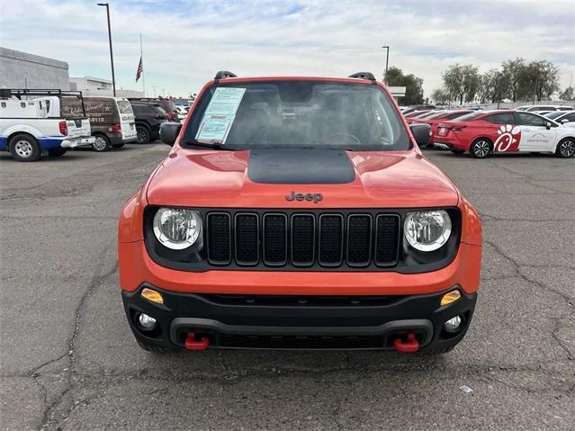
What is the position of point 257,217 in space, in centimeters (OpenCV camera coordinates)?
(-15, 1, 223)

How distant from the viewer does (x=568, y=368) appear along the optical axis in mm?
2889

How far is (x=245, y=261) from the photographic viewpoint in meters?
2.27

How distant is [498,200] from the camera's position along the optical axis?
812 cm

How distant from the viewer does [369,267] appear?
2.27 metres

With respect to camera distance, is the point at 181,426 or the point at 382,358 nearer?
the point at 181,426

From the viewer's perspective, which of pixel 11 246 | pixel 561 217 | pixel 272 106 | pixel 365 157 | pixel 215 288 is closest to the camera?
pixel 215 288

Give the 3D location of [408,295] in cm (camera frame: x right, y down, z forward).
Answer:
(61, 40, 221)

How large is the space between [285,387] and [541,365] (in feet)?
5.57

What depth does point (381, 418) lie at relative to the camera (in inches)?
95.9

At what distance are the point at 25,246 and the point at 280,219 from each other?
4.33m

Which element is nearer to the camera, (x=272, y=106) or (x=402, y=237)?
(x=402, y=237)

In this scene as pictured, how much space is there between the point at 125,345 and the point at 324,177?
1.91 meters

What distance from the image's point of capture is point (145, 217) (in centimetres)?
231

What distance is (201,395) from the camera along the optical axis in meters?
2.61

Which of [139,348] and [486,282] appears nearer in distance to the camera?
[139,348]

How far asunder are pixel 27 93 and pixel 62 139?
7.47 ft

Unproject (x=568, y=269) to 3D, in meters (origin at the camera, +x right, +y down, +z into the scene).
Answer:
(2.93, 0.56, 4.63)

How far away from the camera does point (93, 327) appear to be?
3.40 metres

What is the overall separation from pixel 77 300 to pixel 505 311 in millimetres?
3632

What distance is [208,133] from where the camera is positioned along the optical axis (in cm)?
344

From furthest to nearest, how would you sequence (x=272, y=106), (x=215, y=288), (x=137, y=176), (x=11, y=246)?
1. (x=137, y=176)
2. (x=11, y=246)
3. (x=272, y=106)
4. (x=215, y=288)

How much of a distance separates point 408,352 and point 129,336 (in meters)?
2.05
